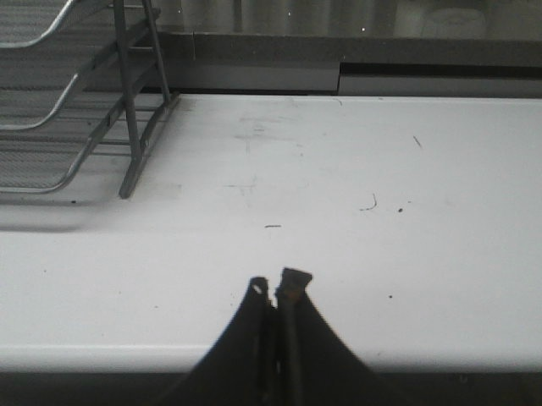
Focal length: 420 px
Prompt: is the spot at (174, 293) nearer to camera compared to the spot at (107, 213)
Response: Yep

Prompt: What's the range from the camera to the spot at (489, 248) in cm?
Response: About 37.0 centimeters

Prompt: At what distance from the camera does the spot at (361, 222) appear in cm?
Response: About 39.9 centimeters

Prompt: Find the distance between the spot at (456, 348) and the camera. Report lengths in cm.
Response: About 28.3 centimeters

